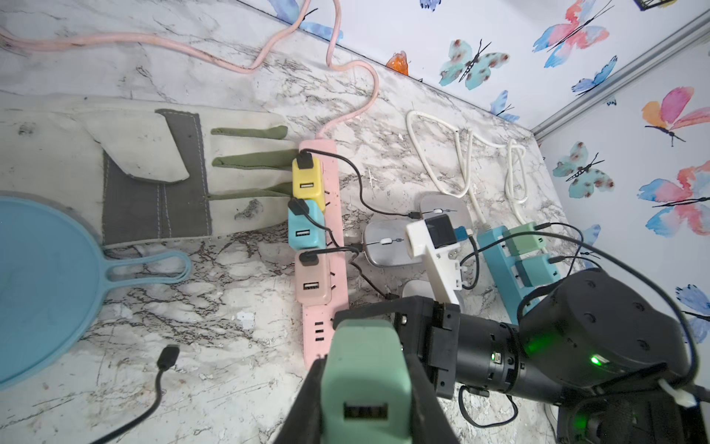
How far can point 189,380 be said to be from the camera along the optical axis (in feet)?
0.654

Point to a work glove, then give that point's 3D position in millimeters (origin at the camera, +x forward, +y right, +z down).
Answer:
[153,161], at (229, -188, -56)

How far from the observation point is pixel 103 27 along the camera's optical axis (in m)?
0.254

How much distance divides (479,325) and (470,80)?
0.556 metres

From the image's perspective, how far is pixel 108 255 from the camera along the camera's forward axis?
199 mm

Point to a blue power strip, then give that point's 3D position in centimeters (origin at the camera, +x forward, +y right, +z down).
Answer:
(499,261), at (41.1, 23.3, 5.5)

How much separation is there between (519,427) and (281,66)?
576mm

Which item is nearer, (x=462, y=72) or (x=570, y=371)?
(x=570, y=371)

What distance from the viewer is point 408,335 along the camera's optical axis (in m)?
0.196

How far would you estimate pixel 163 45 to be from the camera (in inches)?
10.95

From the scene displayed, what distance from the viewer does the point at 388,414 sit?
0.221 feet

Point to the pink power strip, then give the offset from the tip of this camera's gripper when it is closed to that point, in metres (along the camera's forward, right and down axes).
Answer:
(311, 346), offset (0.119, -0.041, 0.046)

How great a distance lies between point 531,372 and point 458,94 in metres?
0.590

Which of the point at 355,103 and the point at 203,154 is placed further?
the point at 355,103

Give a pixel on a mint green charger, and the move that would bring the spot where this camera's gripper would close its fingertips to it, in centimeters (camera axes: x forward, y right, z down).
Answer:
[365, 384], offset (-2.8, 0.2, -1.0)

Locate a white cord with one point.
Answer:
(457,155)

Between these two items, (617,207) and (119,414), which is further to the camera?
(617,207)

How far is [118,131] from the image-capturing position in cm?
22.3

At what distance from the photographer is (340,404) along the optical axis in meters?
0.067

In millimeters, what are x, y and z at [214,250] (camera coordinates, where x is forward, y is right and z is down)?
(237, -137, 22)

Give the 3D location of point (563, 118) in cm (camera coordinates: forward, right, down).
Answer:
(70.0, 57.7, -28.4)

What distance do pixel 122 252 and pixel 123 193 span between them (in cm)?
4.8

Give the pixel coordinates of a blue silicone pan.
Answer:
[38, 277]
